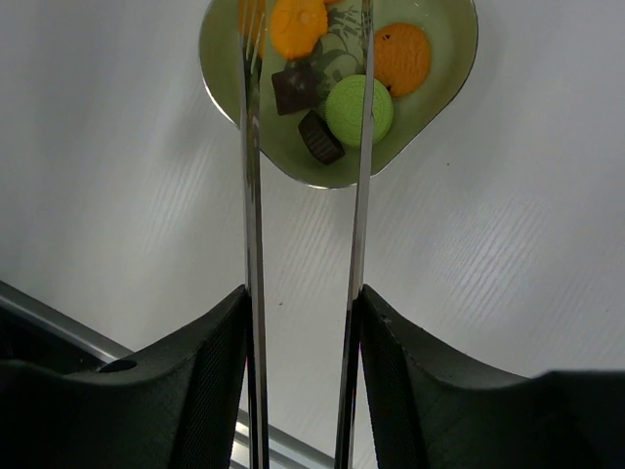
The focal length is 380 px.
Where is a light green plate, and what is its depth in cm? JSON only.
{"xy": [447, 21], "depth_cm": 21.8}
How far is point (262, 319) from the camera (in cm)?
29.9
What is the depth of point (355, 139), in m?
0.24
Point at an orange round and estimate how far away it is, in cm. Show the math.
Position in the image: (298, 23)
Edge pixels: (270, 30), (326, 30)
Apparent span = 326 - 270 = 56 px
Physical span ≈ 3.5 cm
Distance = focal length × physical span / apparent span = 380 × 3.5 / 56 = 23.8 cm
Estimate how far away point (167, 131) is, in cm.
28.0
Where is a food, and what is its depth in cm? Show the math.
Position in the image: (402, 46)
Edge pixels: (402, 23), (402, 96)
Apparent span = 96 - 23 = 73 px
Physical span ≈ 4.2 cm
Distance = focal length × physical span / apparent span = 380 × 4.2 / 73 = 21.9 cm
